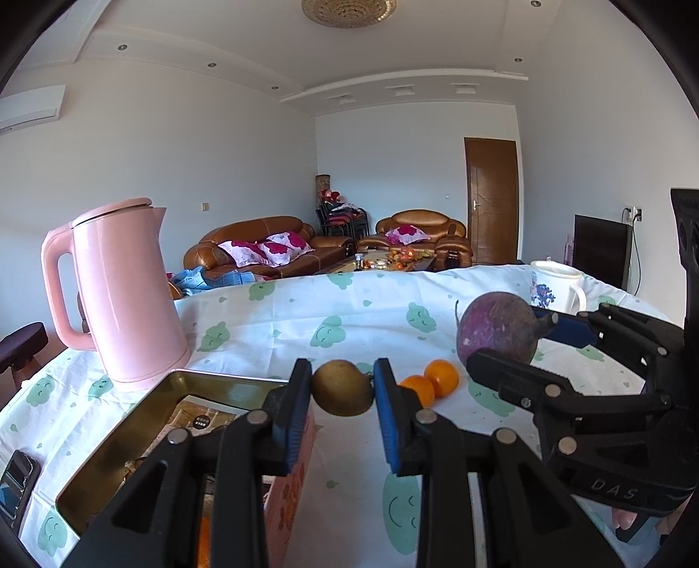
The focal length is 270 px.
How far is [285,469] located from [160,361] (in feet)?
0.98

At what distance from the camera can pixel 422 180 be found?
152.68 inches

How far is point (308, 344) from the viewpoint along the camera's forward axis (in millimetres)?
364

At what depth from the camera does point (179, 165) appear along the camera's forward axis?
212.6cm

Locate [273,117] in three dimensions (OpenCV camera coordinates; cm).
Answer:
(-103.1, -272.0, 323.5)

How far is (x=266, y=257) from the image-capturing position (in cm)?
255.4

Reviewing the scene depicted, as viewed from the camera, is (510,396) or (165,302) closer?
(510,396)

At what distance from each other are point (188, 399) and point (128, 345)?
0.367ft

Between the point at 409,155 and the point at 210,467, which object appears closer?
the point at 210,467

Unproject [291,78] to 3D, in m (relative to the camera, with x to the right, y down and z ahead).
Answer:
(-0.691, -3.016, 2.683)

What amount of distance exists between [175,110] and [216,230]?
1486mm

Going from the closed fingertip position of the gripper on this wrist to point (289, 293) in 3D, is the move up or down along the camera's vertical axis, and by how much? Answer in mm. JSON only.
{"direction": "up", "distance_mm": 43}

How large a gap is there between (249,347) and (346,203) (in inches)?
163.06

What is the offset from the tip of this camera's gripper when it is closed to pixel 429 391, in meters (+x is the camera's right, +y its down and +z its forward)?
(0.078, 0.047, 0.089)

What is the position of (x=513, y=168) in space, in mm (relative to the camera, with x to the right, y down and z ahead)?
(2739, -2075, 3241)

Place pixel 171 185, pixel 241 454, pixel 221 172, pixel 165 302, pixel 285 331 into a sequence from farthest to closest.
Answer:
pixel 221 172 → pixel 171 185 → pixel 285 331 → pixel 165 302 → pixel 241 454

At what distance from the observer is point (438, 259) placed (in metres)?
3.04

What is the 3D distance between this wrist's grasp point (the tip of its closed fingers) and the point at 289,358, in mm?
216

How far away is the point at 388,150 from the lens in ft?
12.84

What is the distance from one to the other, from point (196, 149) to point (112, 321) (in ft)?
9.61

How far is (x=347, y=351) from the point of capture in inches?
13.48

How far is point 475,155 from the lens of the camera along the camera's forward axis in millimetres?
3431

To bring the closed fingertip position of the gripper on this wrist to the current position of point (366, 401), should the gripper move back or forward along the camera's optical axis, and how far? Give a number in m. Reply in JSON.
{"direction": "back", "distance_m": 0.021}

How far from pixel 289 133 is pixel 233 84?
1344mm

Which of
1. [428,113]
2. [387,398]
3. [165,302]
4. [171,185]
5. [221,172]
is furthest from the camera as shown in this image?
[428,113]

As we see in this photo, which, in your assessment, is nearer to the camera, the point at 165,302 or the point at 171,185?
the point at 165,302

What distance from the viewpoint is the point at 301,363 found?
0.367 feet
